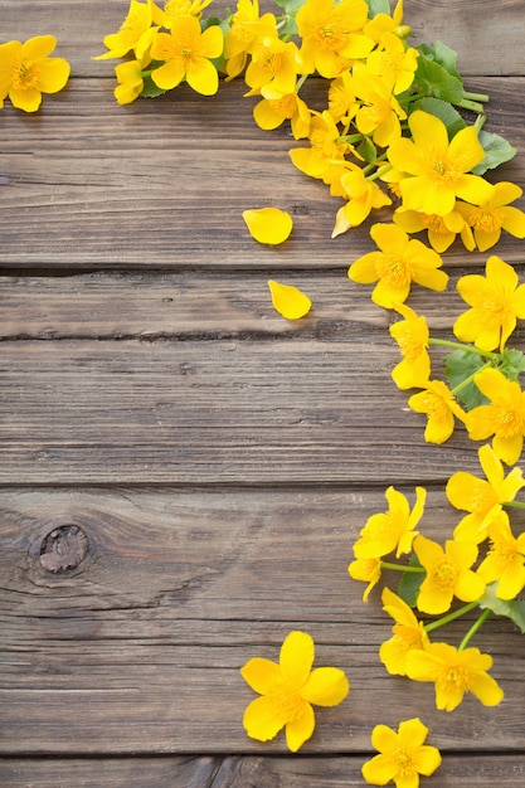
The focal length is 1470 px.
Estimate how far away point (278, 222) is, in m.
0.576
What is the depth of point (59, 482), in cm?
55.8
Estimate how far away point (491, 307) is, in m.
0.550
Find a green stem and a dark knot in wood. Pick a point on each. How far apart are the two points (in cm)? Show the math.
Green stem: pixel (463, 348), depth: about 54.9 cm
Dark knot in wood: pixel (63, 548), depth: about 55.1 cm
Difference in the image plane: about 16.8 cm
Depth difference = 55.1 - 54.9 = 0.2 cm
Straight-line distance = sqrt(difference in the image plane^2 + depth difference^2) = sqrt(16.8^2 + 0.2^2) = 16.8 cm
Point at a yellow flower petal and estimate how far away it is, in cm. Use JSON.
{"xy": [297, 657], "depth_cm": 52.4}
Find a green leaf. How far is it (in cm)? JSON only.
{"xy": [461, 374], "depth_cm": 54.9}
